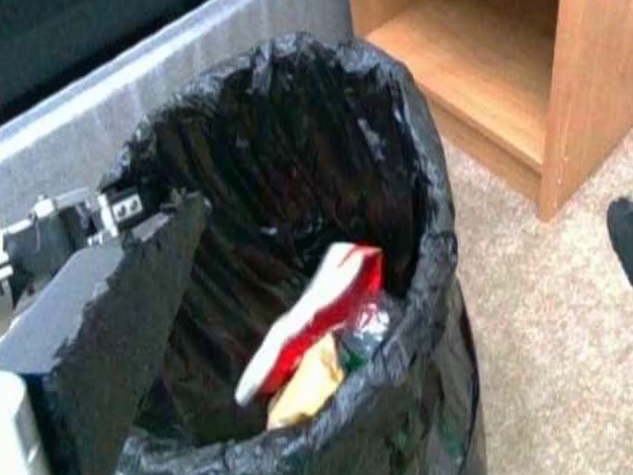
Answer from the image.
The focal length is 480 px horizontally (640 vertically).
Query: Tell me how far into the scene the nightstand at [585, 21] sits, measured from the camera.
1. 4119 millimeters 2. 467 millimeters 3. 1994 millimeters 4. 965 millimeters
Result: 2
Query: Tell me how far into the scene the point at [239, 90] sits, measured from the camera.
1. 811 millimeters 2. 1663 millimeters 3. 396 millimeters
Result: 3
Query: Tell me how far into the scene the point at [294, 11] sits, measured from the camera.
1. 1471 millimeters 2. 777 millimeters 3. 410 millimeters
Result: 2
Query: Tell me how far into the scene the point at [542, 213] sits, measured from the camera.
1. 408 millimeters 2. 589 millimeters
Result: 2
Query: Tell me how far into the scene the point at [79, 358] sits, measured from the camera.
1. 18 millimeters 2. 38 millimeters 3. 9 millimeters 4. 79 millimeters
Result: 4
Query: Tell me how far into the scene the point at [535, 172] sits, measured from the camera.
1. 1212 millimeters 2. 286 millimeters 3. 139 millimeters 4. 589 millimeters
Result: 4
